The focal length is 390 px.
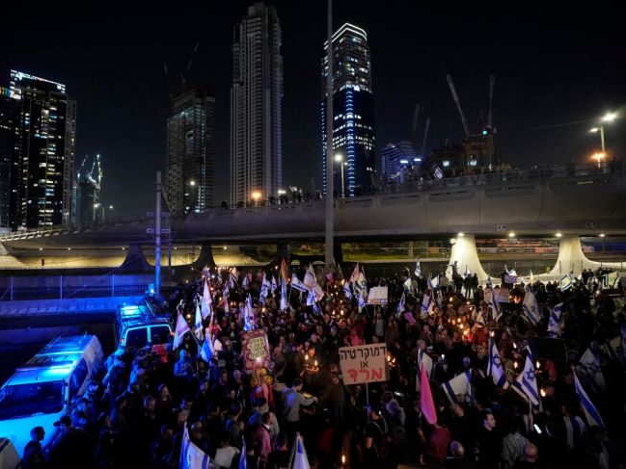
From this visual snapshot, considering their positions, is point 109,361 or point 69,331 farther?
point 69,331

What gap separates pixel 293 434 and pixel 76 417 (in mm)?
3895

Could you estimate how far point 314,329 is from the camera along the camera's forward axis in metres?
12.4

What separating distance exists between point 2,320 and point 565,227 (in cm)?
3292

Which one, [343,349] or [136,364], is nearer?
[343,349]

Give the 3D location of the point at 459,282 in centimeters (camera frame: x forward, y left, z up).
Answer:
(2364, -892, -294)

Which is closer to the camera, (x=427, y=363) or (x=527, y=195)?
(x=427, y=363)

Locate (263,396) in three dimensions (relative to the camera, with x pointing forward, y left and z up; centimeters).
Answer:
(748, 95, -312)

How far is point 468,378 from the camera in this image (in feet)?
23.7

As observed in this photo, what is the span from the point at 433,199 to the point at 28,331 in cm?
2524

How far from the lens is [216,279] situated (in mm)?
26366

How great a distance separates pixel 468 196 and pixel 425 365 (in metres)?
21.6

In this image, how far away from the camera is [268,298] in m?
17.9

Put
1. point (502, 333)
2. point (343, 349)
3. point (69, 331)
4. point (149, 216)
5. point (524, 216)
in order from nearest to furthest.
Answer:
1. point (343, 349)
2. point (502, 333)
3. point (69, 331)
4. point (149, 216)
5. point (524, 216)

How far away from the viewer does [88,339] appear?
1162 cm

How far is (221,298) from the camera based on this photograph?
17760 mm

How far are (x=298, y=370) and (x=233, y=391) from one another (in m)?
2.69

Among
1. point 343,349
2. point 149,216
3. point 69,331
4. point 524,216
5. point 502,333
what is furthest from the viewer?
point 524,216

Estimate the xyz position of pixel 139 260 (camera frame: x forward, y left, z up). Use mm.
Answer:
(44599, 19957, -2996)

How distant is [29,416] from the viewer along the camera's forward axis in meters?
7.44

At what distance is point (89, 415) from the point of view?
7162 millimetres

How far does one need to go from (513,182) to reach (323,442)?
81.4 feet

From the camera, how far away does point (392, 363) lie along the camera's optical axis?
10.4 meters
